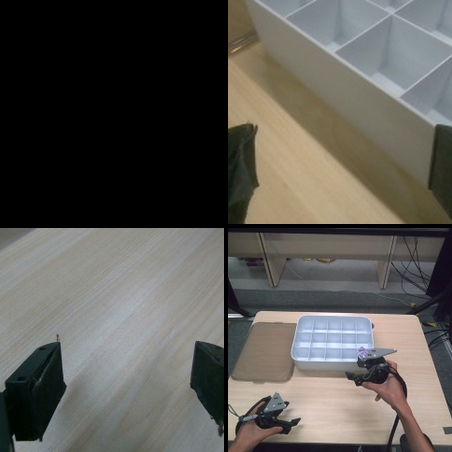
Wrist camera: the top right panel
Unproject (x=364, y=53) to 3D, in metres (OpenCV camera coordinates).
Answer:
(0.019, -0.047, 0.256)

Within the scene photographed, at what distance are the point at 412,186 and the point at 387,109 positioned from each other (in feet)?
0.228

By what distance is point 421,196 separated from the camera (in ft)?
0.709

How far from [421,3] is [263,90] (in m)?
0.157

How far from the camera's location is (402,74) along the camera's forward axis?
279mm

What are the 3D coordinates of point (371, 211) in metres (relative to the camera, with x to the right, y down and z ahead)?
(0.021, 0.068, 0.210)

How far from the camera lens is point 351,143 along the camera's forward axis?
0.803ft

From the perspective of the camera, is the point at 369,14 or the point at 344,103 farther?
the point at 369,14

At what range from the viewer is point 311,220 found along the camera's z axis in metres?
0.209

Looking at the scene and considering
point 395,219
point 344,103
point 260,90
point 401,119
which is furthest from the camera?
point 260,90

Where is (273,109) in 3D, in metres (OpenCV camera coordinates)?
(-0.059, -0.002, 0.269)

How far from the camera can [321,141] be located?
0.808 feet

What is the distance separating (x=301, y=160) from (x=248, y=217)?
0.057 m

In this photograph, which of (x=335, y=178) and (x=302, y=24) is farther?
(x=302, y=24)

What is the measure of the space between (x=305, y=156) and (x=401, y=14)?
0.139 metres

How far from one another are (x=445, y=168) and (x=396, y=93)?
0.583 ft

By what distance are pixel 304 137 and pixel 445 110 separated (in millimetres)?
115

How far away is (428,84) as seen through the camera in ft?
0.718

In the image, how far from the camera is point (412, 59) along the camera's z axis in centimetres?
26.1

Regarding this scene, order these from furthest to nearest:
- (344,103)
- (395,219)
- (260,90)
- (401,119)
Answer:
(260,90) > (344,103) > (395,219) > (401,119)

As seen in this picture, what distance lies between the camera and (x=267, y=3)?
0.301m

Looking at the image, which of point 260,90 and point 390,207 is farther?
point 260,90

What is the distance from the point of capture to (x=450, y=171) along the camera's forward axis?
93 millimetres
